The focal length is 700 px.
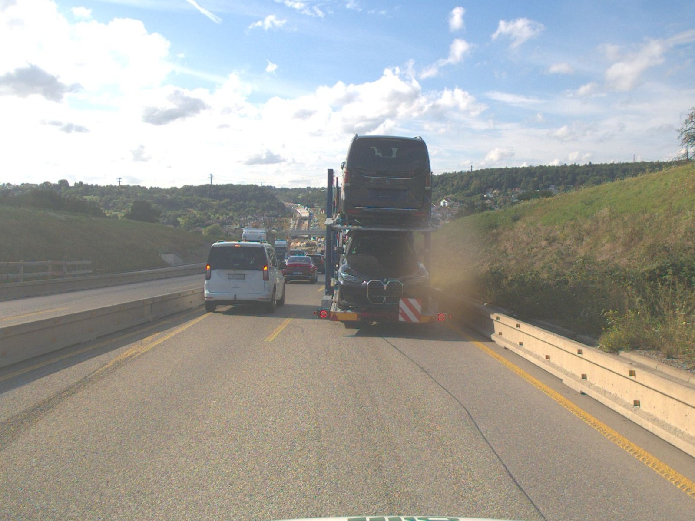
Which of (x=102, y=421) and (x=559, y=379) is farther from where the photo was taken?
(x=559, y=379)

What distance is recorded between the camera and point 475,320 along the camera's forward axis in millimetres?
15435

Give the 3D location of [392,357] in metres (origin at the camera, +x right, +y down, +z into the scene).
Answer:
(0.68, 1.41, 10.62)

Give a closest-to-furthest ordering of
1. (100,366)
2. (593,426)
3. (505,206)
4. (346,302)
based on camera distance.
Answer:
(593,426)
(100,366)
(346,302)
(505,206)

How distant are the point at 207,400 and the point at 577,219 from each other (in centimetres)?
3392

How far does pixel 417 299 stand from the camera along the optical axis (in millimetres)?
13164

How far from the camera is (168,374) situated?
9.11 m

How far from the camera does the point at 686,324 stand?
10046 millimetres

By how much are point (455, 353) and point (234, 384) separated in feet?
13.6

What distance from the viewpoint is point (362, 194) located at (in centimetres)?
1393

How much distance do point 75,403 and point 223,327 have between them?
7.73m

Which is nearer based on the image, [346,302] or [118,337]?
[118,337]

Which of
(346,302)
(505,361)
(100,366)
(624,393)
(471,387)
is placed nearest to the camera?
(624,393)

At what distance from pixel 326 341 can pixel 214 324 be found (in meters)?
3.64

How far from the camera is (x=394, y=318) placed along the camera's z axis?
13.5 m

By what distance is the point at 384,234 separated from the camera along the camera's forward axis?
49.9ft

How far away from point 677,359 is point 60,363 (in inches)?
339

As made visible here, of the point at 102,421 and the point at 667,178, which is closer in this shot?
the point at 102,421

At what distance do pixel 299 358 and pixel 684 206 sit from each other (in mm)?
22814

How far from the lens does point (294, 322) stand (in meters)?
16.0

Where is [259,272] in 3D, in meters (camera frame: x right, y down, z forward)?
(-2.21, 0.28, 17.79)

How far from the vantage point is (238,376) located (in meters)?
8.90

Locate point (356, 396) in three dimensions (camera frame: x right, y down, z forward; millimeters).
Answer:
(101, 1404, 7585)
